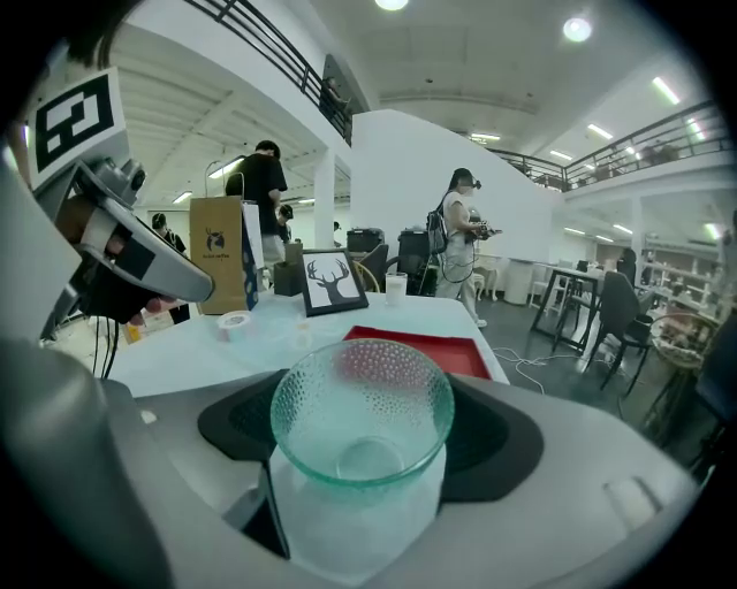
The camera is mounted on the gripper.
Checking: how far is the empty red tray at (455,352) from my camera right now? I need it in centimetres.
~23.7cm
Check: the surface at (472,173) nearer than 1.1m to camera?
No
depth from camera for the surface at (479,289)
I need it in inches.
~97.7in
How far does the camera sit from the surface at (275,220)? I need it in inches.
~47.5in
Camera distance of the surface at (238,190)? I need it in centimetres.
~102.7cm
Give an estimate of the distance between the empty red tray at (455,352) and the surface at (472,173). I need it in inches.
~133.8in
